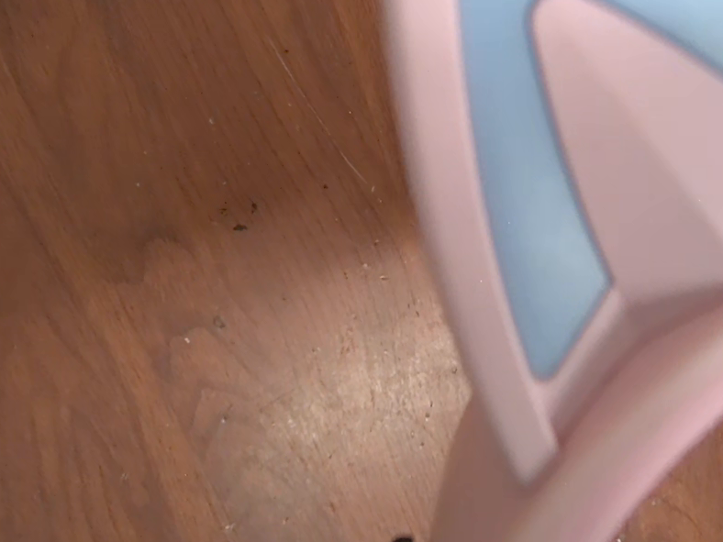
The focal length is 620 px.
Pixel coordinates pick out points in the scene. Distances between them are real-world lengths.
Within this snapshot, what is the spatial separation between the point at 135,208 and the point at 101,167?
0.053 ft

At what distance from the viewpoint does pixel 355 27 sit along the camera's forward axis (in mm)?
220

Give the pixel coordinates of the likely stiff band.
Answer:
[640,399]

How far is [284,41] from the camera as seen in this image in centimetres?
21.7

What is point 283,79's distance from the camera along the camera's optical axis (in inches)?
8.69

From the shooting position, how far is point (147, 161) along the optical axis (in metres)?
0.220

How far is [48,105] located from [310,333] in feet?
0.373

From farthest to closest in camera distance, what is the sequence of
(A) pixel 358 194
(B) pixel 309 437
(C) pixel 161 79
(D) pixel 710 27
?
1. (B) pixel 309 437
2. (A) pixel 358 194
3. (C) pixel 161 79
4. (D) pixel 710 27

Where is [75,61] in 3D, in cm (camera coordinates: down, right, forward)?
(-6.4, -8.9, 20.8)

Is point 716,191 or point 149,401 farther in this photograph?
point 149,401

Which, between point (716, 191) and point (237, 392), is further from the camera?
point (237, 392)

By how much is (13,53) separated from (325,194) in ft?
0.344

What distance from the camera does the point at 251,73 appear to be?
0.218 m

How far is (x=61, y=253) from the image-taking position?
224mm

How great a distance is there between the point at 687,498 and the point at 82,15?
1.111ft

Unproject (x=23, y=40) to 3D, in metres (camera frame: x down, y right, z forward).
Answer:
(-0.068, -0.103, 0.204)

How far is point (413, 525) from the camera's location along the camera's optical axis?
0.917 feet

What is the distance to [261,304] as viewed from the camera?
0.242 metres
